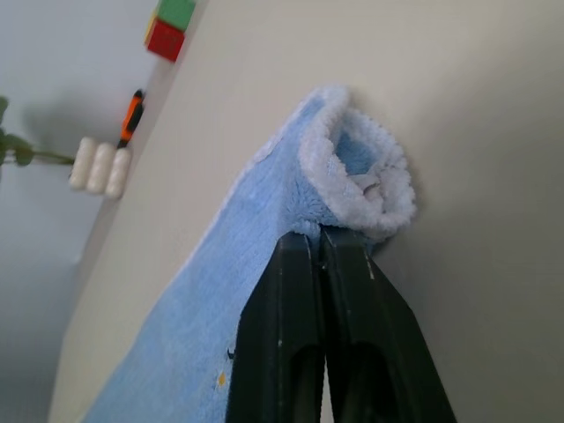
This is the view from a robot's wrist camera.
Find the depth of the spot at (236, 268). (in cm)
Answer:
16.2 centimeters
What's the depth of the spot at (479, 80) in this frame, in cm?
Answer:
8.9 centimeters
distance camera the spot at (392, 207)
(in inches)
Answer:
3.7 inches
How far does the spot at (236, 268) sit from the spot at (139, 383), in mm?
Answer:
146 millimeters
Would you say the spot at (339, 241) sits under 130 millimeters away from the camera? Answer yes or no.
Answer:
Yes
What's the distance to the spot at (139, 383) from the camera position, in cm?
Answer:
24.2 centimeters
